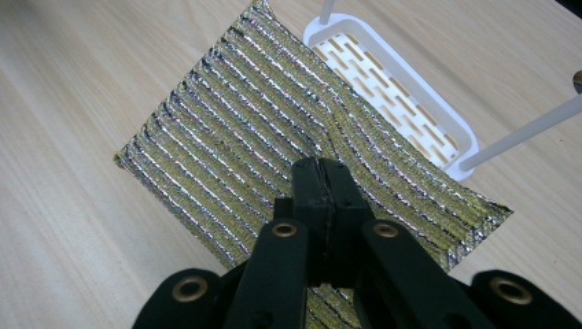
Operator: Do you think the spot at (529, 250) or the spot at (497, 106) is closer to the camera?
Robot: spot at (529, 250)
Operator: I'd like the distance from the camera to the spot at (73, 32). I need it in centimeters.
Robot: 24.2
Operator: Need depth of the white rack at pixel (385, 67) from the camera. I need it in centimeters.
Robot: 25.4
Operator: From where this photo was taken, how far away is the spot at (536, 198), in centimeters?
Robot: 23.6
Operator: Tell me if the spot at (435, 32) is beyond 41 cm from the camera. Answer yes or no.
Robot: no
